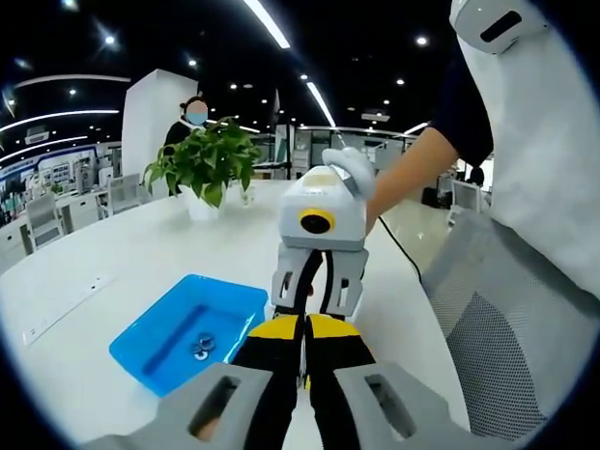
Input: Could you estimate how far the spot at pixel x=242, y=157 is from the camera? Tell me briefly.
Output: Depth: 22.6 inches.
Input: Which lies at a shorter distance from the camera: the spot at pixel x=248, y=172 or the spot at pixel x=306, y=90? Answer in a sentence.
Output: The closer one is the spot at pixel x=248, y=172.
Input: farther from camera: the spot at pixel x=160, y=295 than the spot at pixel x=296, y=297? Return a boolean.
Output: true
